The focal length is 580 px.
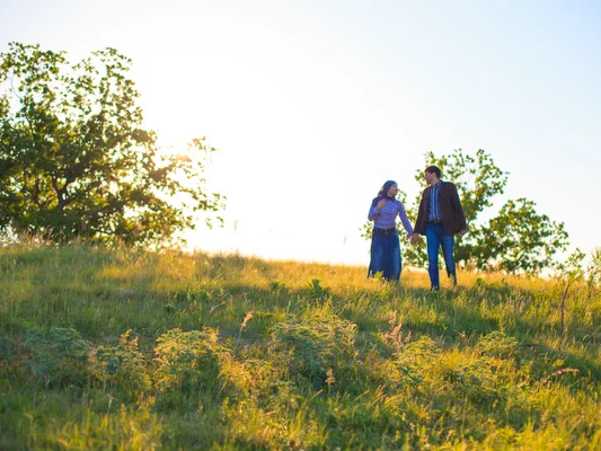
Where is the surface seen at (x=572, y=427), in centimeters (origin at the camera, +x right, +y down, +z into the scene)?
(228, 170, 489)

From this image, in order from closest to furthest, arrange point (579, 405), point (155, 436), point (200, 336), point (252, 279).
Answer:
1. point (155, 436)
2. point (579, 405)
3. point (200, 336)
4. point (252, 279)

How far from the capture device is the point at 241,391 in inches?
211

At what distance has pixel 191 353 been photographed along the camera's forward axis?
566 centimetres

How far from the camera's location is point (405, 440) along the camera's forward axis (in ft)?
15.1

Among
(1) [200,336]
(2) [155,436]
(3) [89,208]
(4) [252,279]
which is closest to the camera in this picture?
(2) [155,436]

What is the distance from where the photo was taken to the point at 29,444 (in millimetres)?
3985

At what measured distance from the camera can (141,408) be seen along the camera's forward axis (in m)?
4.79

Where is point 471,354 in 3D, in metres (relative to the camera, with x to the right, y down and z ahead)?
(1.96, 1.48, 6.69)

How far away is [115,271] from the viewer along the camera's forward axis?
9.83m

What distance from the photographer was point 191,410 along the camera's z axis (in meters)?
4.96

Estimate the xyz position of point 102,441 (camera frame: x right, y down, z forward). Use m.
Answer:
(-1.36, 1.48, 4.03)

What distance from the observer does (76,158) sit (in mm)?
23703

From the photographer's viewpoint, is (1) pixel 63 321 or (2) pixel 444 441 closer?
(2) pixel 444 441

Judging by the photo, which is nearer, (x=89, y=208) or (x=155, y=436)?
(x=155, y=436)

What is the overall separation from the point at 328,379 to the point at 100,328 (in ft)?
9.81

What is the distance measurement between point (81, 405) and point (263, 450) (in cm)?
159

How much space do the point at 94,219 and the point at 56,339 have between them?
1927 cm

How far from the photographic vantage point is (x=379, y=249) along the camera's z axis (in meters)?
11.7

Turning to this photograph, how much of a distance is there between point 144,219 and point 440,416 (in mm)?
21289

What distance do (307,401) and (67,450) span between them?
2.04m

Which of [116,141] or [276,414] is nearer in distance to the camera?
[276,414]

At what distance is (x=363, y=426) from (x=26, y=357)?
332 cm
